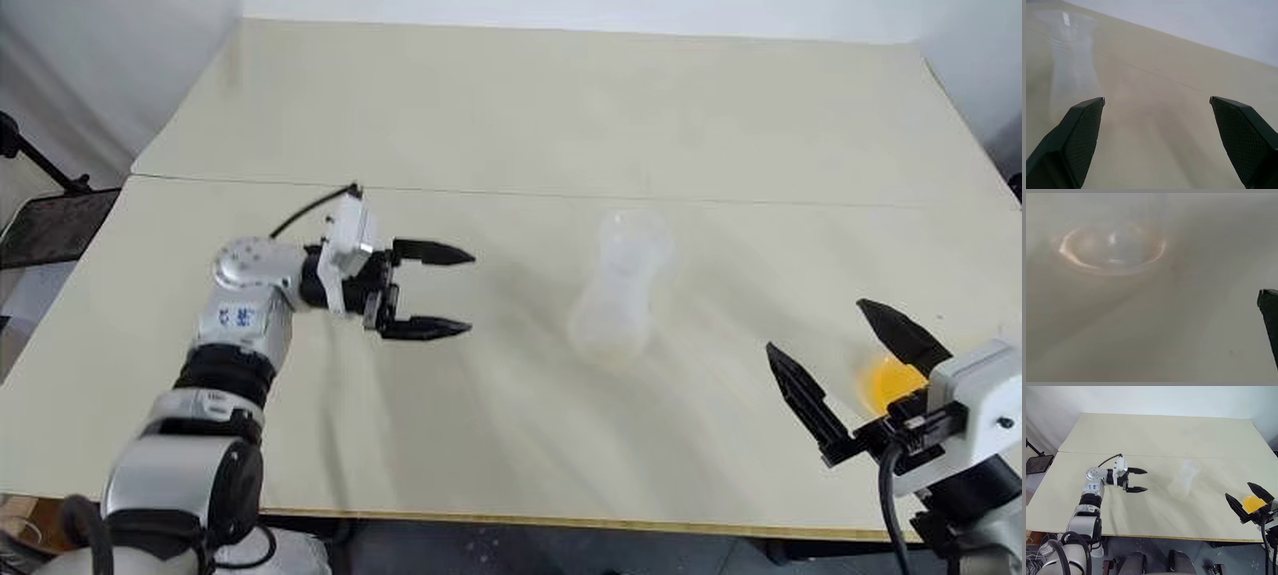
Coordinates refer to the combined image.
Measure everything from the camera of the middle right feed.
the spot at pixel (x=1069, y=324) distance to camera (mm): 202
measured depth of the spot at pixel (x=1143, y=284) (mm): 235
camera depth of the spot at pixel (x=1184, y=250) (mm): 266
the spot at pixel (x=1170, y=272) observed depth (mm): 247
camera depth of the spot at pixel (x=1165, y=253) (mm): 261
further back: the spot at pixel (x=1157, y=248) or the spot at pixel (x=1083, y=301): spot at pixel (x=1157, y=248)
